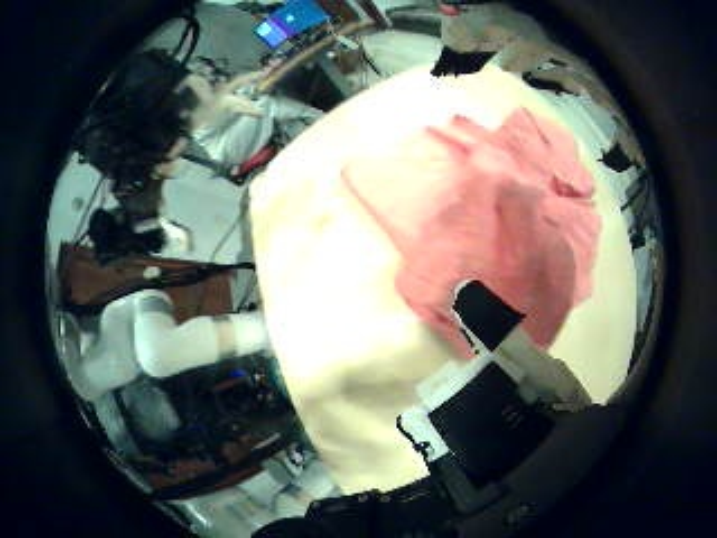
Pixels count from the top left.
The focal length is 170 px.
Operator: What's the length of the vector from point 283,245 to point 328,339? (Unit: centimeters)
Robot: roughly 20.4cm
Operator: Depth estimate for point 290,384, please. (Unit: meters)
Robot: roughly 0.293m
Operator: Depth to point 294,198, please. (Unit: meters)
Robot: roughly 0.332m
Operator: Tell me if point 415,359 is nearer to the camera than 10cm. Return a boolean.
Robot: false
